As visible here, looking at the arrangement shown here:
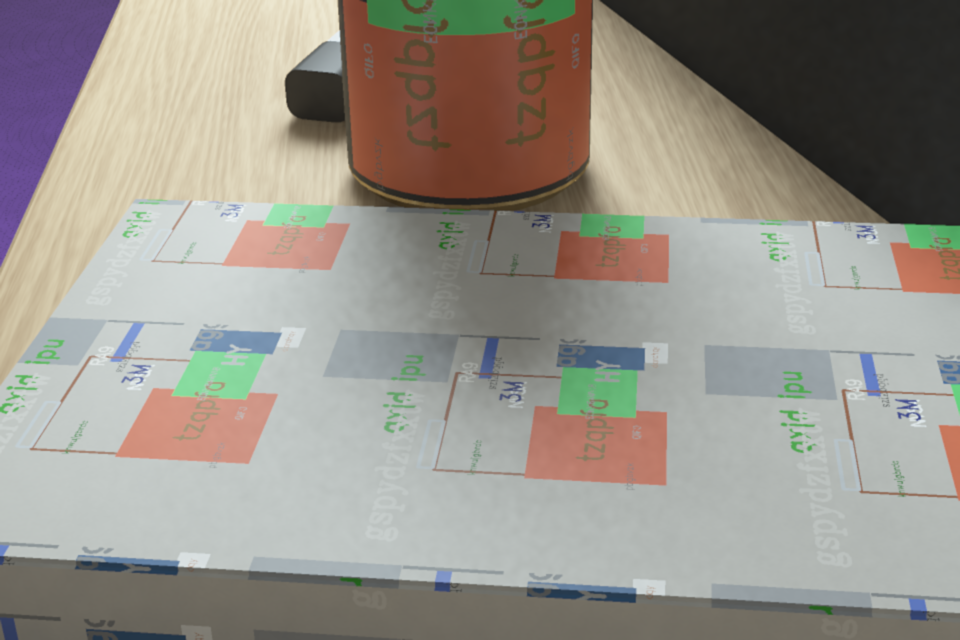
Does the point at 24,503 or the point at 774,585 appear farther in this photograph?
the point at 24,503

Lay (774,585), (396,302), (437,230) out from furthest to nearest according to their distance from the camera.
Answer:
(437,230)
(396,302)
(774,585)

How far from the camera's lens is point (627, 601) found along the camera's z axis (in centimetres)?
22.9

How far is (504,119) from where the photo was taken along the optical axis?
1.230ft

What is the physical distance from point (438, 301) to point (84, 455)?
0.081 meters

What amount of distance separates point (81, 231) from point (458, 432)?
16.0cm

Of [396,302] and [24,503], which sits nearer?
[24,503]

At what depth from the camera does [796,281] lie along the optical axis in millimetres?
314

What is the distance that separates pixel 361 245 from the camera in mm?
332

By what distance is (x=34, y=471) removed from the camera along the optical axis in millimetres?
260

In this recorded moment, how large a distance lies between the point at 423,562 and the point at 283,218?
129mm

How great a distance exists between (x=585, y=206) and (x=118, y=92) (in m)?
0.165

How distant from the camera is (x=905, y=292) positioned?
1.016ft

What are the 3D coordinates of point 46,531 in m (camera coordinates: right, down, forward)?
(-0.070, 0.034, 0.245)

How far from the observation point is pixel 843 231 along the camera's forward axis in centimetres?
33.4

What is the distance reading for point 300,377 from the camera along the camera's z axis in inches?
11.22

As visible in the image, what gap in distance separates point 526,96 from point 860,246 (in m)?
0.093

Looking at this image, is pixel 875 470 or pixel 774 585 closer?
pixel 774 585

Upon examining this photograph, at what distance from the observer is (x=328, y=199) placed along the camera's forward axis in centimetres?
40.1

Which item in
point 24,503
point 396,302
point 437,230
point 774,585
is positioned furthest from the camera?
point 437,230

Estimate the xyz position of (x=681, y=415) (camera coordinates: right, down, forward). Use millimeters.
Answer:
(36, 17, 272)

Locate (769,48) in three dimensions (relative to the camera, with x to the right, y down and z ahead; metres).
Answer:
(0.082, -0.077, 0.427)

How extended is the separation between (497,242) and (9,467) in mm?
119
